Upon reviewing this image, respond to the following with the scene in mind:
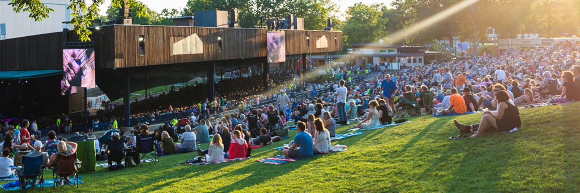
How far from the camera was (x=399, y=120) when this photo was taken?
1575cm

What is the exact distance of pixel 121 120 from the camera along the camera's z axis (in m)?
29.2

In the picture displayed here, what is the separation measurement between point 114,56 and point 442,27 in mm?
58868

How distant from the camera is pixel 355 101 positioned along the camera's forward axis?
74.0 ft

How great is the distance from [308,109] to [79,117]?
1649 centimetres

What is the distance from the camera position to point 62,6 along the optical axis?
49.4m

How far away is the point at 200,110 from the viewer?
32562mm

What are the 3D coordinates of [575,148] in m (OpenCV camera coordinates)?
(4.78, 0.86, 8.73)

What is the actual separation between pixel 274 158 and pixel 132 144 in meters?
4.63

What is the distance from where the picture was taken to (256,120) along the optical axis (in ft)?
58.6

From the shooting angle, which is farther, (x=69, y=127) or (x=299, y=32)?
(x=299, y=32)

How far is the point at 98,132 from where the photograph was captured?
91.0 ft

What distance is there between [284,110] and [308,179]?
12.9 meters

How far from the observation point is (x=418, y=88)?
76.9 ft

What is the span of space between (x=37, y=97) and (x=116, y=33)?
12.7 meters

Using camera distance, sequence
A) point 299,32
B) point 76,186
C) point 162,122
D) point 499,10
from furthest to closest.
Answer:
point 499,10 → point 299,32 → point 162,122 → point 76,186

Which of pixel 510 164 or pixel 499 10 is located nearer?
pixel 510 164

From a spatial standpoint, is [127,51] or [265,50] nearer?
[127,51]

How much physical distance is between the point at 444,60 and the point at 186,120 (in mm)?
49543

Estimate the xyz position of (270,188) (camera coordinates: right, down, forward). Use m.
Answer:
(-0.35, 1.64, 9.30)

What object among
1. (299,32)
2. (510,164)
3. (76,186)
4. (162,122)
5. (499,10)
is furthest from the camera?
(499,10)

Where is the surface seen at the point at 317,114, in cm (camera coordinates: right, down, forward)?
(84, 57, 1608)

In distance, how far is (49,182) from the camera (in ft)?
35.3
